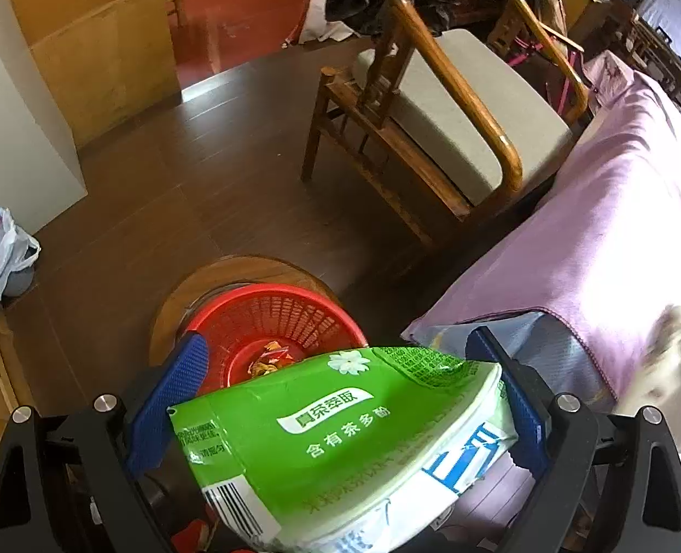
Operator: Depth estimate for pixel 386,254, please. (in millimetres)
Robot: Depth: 1018 mm.
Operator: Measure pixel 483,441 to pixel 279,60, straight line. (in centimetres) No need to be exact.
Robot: They're about 167 cm apart.
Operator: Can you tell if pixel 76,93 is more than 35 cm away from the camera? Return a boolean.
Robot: true
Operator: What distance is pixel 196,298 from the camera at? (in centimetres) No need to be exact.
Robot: It's about 50 cm away.
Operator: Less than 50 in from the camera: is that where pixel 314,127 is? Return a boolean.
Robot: true
